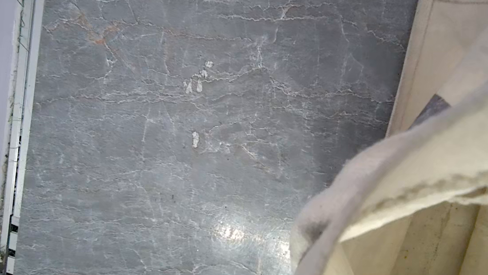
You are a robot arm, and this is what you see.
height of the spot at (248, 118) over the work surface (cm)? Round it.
0 cm

